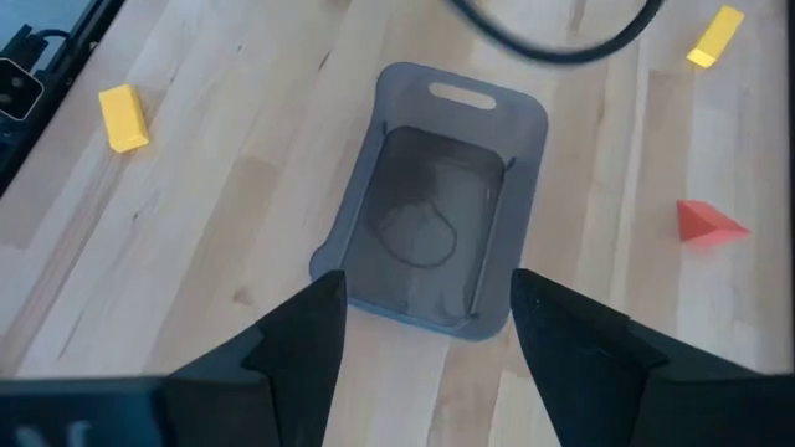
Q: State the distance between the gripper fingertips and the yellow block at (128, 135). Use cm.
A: About 38.8 centimetres.
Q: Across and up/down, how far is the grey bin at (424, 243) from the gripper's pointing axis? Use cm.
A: It's 1.2 centimetres to the right and 9.1 centimetres down in the gripper's frame.
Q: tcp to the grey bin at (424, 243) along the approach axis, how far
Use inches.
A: Estimated 9.4 inches.
